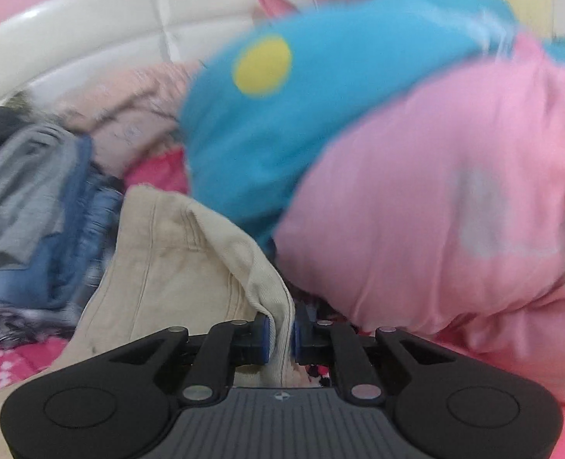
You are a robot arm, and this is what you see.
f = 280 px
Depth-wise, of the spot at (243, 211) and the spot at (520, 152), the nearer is the spot at (520, 152).
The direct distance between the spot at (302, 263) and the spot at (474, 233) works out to 10.3cm.
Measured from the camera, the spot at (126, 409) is 4.6cm away.
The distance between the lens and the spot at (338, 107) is 17.2cm.
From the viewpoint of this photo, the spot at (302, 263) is 17.9cm away.
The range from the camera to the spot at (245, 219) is 20.4cm.
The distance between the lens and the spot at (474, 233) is 12.5cm.
